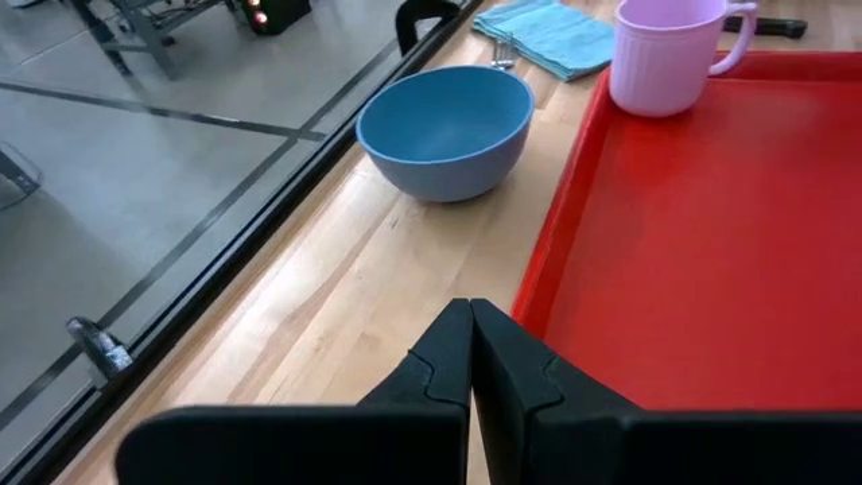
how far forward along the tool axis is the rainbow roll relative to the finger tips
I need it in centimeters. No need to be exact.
The camera can't see the rainbow roll from here.
